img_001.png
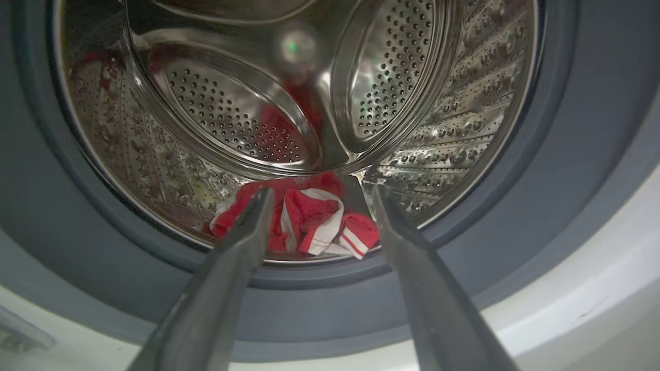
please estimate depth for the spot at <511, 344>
The camera is 9.2 inches from the spot at <511, 344>.

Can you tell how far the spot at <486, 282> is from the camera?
It's roughly 7.8 inches from the lens.

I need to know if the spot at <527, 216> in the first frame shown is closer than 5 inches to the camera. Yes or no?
no

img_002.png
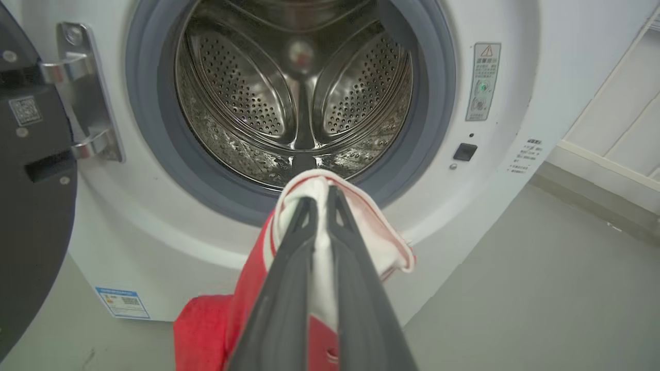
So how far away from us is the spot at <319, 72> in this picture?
24.3 inches.

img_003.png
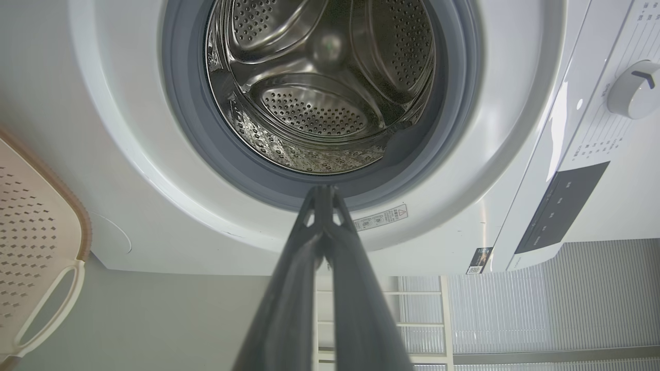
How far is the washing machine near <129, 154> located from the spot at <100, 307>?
Around 15.8 inches.

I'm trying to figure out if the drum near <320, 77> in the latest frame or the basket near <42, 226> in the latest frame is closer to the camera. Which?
The basket sits closer.

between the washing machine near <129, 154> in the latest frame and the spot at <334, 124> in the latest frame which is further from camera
That's the spot at <334, 124> in the latest frame.

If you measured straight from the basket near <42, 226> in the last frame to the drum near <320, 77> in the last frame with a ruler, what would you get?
About 23.2 inches.

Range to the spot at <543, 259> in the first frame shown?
Estimated at 6.8 inches.

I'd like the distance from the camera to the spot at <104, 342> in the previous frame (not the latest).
The depth is 18.7 inches.

